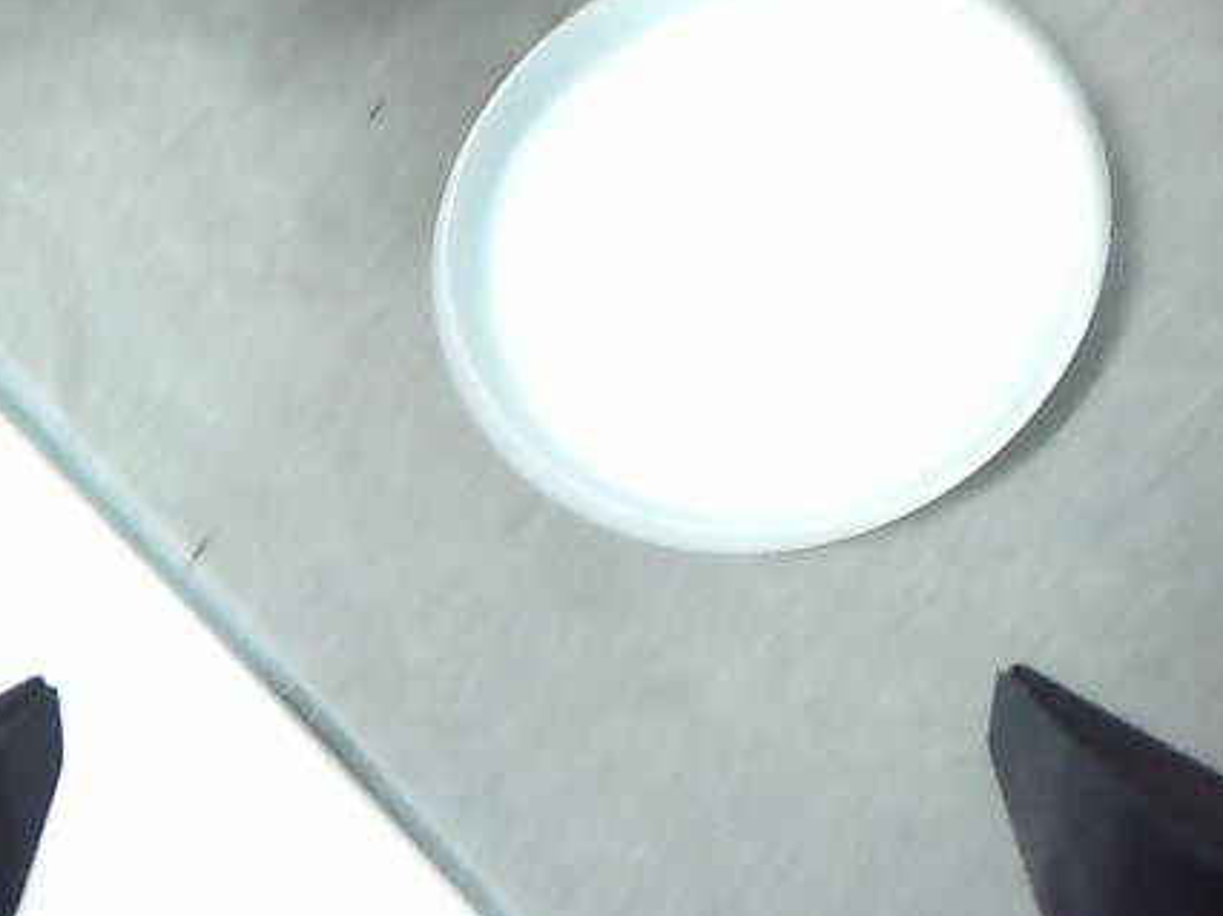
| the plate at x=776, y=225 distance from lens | 37.7cm |
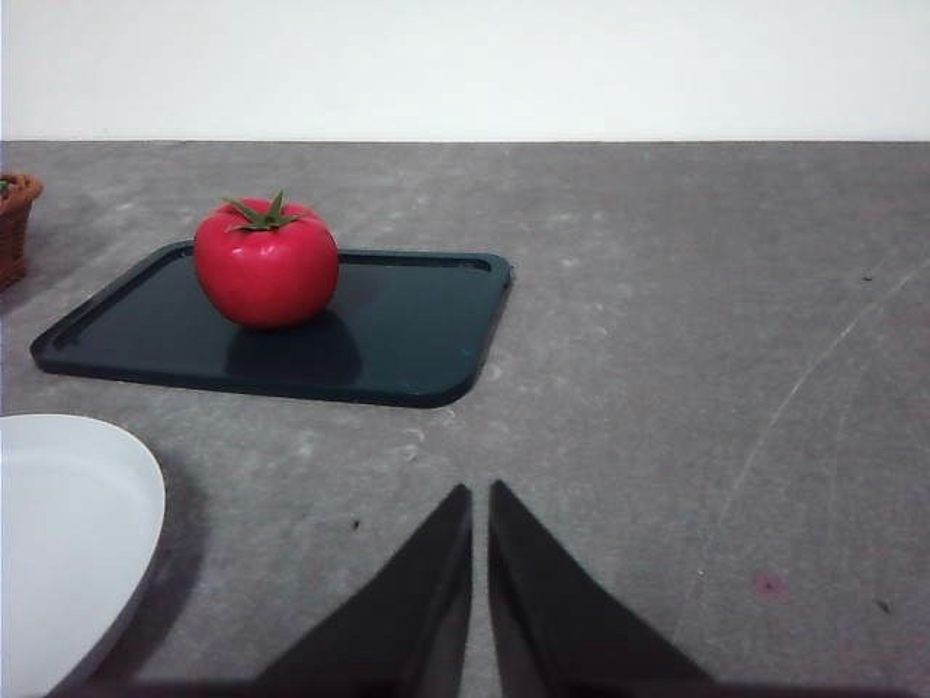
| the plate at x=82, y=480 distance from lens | 29.4cm |
